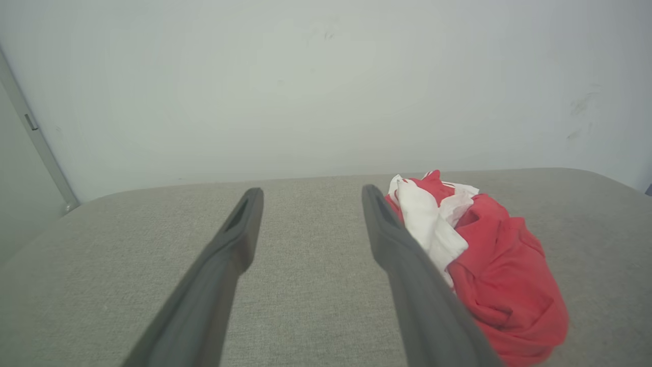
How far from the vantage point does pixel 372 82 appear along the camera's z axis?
57.1cm

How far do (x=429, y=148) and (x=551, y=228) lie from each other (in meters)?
0.362

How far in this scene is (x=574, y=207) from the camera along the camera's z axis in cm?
38.5

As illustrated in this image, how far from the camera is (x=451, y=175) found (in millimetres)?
496

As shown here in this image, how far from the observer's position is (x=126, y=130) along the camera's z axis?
1.814 feet

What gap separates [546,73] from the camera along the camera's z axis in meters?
0.611

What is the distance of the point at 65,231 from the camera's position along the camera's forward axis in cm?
34.5

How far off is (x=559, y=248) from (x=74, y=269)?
0.587m

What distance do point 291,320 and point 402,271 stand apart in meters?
0.195

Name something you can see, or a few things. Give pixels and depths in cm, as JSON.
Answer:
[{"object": "garment", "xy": [489, 270], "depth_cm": 21.8}]

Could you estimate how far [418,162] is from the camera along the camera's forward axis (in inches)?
26.73

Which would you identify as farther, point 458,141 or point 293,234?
point 458,141

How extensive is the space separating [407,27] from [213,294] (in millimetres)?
618

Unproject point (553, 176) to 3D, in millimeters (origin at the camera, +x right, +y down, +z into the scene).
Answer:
(477, 2, 498)

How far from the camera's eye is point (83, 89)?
0.504m

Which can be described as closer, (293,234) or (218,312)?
(218,312)

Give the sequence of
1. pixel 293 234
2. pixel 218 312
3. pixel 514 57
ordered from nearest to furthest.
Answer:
pixel 218 312, pixel 293 234, pixel 514 57

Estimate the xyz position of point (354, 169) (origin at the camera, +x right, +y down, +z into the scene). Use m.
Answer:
(0.080, -0.015, 0.664)
